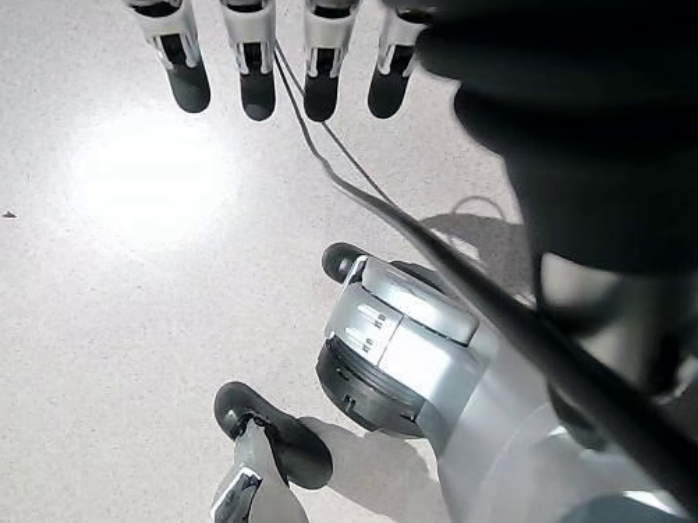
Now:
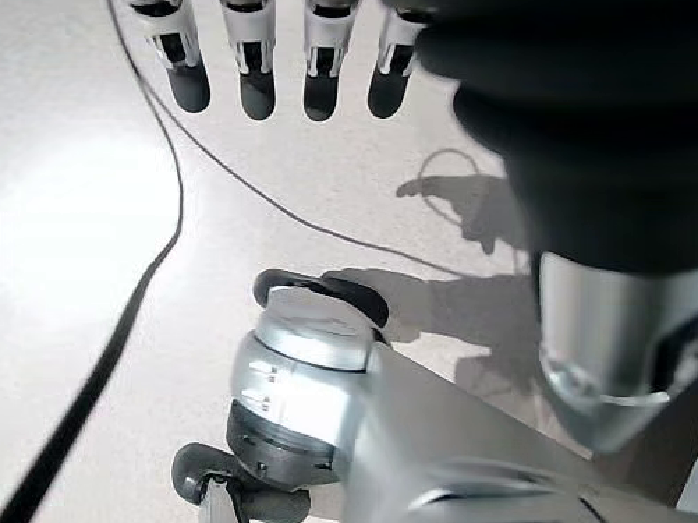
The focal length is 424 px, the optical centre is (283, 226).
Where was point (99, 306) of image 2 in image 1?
[179, 238]
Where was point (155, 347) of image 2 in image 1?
[220, 289]
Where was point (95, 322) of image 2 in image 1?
[172, 252]
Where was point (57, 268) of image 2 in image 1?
[150, 194]
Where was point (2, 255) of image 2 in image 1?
[105, 171]
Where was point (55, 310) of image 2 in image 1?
[139, 231]
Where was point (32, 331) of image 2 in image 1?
[116, 245]
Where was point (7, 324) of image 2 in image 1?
[96, 233]
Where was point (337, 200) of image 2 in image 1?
[427, 193]
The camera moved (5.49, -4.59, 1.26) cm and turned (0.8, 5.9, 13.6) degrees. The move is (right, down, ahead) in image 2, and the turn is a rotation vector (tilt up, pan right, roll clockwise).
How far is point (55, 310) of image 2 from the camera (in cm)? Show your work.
In image 1: (139, 231)
Lens distortion: small
With the camera's turn undone = (139, 231) rotated by (-0.8, -5.9, -13.6) degrees = (95, 278)
Shift in x = 95 - 55 = 40 px
Pixels from centre = 95 - 283 = -188 px
Depth = (focal length · move right - pixels from centre · move ahead) / shift = (424 · 5.49 - (-188) · 1.26) / 40 = (2327.76 - (-236.88)) / 40 = 2564.64 / 40 = 64.1 cm
